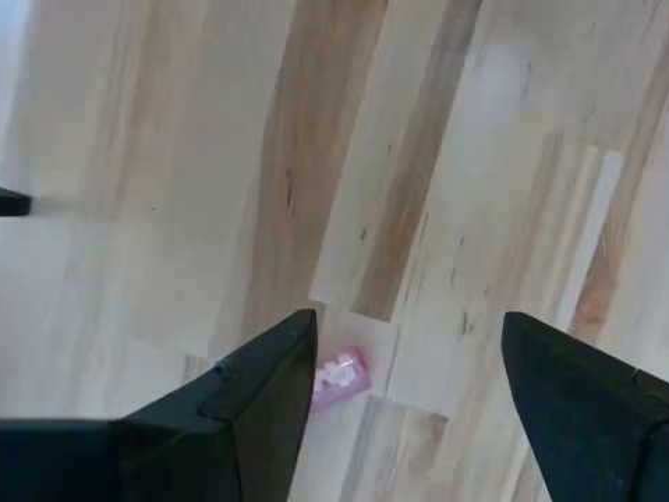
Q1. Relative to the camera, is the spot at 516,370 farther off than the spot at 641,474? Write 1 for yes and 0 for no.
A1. 1

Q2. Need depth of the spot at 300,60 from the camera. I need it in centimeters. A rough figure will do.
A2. ~23 cm

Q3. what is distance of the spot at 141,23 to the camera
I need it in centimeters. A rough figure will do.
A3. ~24 cm

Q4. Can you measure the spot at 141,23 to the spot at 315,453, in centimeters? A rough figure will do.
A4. ~24 cm

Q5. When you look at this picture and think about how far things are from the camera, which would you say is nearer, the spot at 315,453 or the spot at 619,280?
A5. the spot at 619,280

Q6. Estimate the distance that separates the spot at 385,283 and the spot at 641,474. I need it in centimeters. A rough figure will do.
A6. ~18 cm

